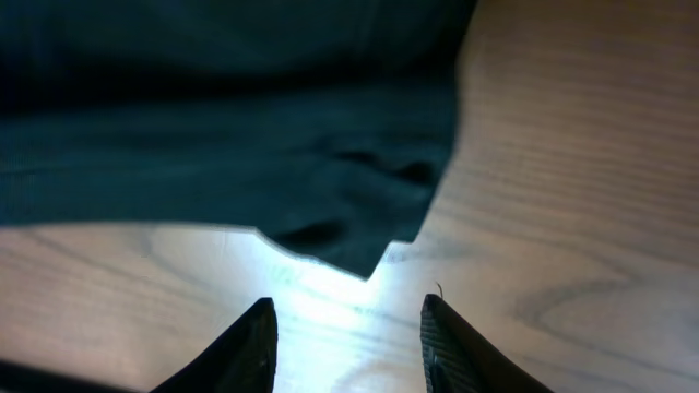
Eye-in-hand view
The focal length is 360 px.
Are the gripper and the soft black fabric garment at pixel (253, 114) aligned to within 3 cm?
Options: No | Yes
Answer:
No
Along the approach direction, how far is the soft black fabric garment at pixel (253, 114) past the fingertips?
Options: 16.1 cm | 5.8 cm | 26.9 cm | 9.6 cm
Answer:
9.6 cm
